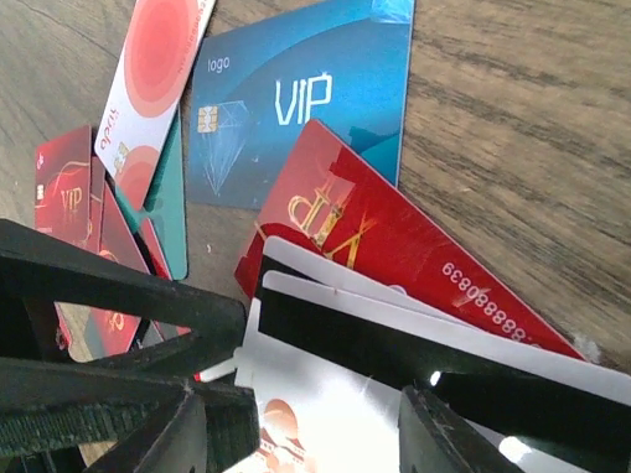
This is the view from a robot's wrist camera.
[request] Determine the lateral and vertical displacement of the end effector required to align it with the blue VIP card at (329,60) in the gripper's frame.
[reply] Aligning the claw with the blue VIP card at (329,60) in the gripper's frame takes 0.2 inches right and 2.5 inches up.
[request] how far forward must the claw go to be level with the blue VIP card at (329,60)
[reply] Projected onto the approach axis, the distance from the fingertips to the blue VIP card at (329,60) comes to 2.2 inches.
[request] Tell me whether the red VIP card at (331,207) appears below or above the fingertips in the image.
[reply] The red VIP card at (331,207) appears above the fingertips in the image.
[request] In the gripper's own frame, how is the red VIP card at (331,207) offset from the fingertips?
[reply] In the gripper's own frame, the offset from the fingertips to the red VIP card at (331,207) is 0.3 inches right, 1.2 inches up and 1.6 inches forward.
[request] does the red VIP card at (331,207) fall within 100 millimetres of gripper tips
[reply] Yep.
